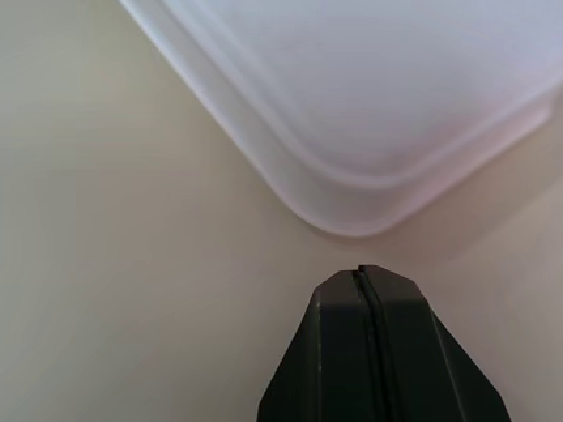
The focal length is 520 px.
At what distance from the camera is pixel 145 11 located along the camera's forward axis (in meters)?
0.121

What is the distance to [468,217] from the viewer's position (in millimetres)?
110

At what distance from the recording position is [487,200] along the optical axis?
0.367ft

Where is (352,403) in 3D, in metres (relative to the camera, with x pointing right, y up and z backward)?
(0.008, -0.022, -0.058)

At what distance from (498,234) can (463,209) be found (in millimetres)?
11

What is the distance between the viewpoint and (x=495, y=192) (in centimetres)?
11.3

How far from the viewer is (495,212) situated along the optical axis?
11.2 centimetres

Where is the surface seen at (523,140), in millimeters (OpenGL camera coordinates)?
(58, 17, -121)

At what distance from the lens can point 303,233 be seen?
0.350ft

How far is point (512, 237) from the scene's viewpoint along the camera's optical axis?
0.370 ft

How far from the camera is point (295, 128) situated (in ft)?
0.318

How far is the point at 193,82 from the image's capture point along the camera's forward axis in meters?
0.121

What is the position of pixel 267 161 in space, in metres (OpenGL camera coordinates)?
(-0.003, 0.010, -0.108)
